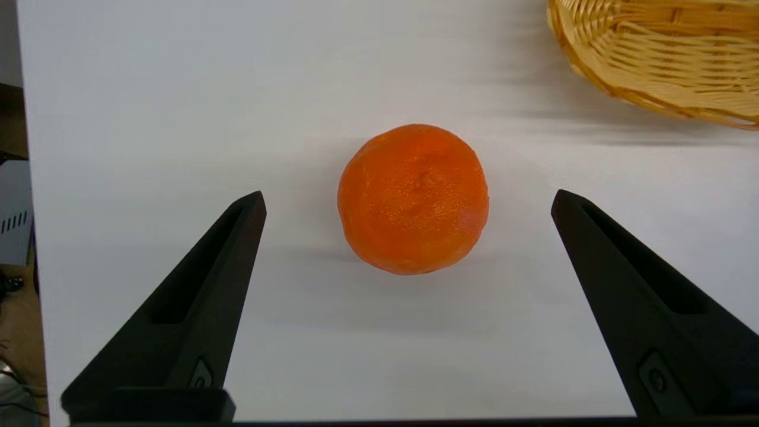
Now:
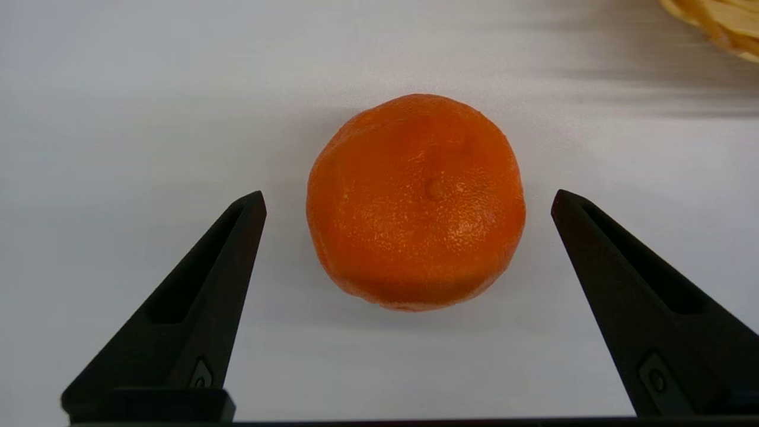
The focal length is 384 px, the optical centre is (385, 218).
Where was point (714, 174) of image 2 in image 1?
[634, 186]
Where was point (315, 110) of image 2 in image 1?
[339, 139]
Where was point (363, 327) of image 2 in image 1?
[371, 310]
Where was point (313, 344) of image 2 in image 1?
[330, 325]
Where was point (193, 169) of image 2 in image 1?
[243, 182]
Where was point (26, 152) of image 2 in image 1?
[115, 169]
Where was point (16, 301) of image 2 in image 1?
[89, 289]
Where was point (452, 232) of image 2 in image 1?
[437, 208]
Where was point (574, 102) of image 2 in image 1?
[528, 134]
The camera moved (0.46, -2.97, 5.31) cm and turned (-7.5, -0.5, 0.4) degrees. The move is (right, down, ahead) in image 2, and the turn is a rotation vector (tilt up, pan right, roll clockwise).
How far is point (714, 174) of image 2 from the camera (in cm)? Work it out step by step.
In image 1: (634, 186)
Lens distortion: small
With the camera's turn undone = (634, 186) rotated by (7.5, 0.5, -0.4) degrees = (643, 132)
Parallax in x = 643 - 714 = -71 px
Pixels from centre = 643 - 385 = 258 px
Depth = (focal length * move right - pixels from centre * move ahead) / parallax = (384 * 0.46 - 258 * 5.31) / (-71) = (176.64 - 1369.98) / (-71) = -1193.34 / (-71) = 16.8 cm
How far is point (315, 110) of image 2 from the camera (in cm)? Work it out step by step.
In image 1: (339, 139)
Lens distortion: small
With the camera's turn undone = (339, 139) rotated by (7.5, 0.5, -0.4) degrees = (340, 85)
Parallax in x = 340 - 315 = 25 px
Pixels from centre = 340 - 385 = -45 px
Depth = (focal length * move right - pixels from centre * move ahead) / parallax = (384 * 0.46 - (-45) * 5.31) / 25 = (176.64 - (-238.95)) / 25 = 415.59 / 25 = 16.6 cm
